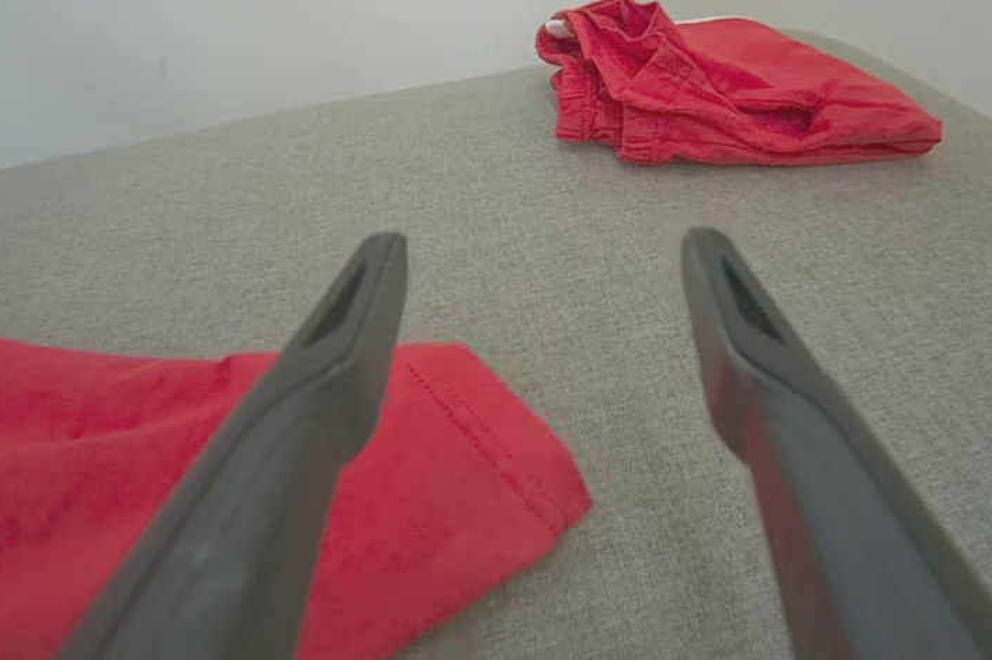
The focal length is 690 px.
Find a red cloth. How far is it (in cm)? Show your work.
Pixel: (701, 90)
Edge pixels: (558, 66), (940, 137)
Apparent span = sqrt((940 - 558)**2 + (137 - 66)**2) = 389 px
Actual span ~ 17.8 cm
Distance from the camera = focal length * actual span / apparent span = 690 * 17.8 / 389 = 31.6 cm
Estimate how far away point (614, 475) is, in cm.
19.4
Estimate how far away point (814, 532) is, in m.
0.069
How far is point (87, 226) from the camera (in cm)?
31.7
